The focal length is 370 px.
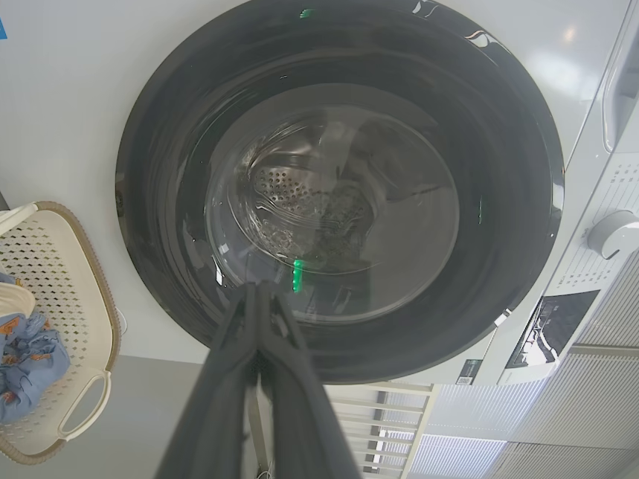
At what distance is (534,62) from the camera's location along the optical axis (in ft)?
1.074

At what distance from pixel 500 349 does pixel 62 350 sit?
0.604 m

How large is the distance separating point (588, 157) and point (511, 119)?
108 mm

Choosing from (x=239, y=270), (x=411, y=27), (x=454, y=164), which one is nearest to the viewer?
(x=411, y=27)

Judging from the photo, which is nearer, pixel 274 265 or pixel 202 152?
pixel 202 152

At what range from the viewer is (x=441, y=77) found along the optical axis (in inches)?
12.52

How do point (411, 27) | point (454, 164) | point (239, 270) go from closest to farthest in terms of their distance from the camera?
point (411, 27), point (454, 164), point (239, 270)

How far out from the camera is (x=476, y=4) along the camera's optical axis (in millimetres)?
307

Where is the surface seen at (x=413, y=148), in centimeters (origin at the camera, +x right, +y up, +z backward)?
(9.7, 9.5, -39.9)

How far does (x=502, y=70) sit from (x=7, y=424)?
0.660m

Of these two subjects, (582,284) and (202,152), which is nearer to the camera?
(202,152)

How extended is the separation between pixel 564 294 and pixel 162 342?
1.873 feet

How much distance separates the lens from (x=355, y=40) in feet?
0.972

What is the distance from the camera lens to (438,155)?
0.388 meters

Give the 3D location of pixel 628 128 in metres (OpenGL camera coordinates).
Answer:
(0.277, 0.101, -0.359)

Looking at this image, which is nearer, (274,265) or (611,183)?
(611,183)

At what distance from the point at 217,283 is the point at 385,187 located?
0.786ft

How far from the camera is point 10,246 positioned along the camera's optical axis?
0.436 metres

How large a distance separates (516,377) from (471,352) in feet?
0.300

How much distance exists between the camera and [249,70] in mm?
310

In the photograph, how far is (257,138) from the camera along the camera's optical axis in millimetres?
395

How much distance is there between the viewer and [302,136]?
0.408 meters

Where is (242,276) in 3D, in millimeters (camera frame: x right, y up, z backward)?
(-105, -51, -498)
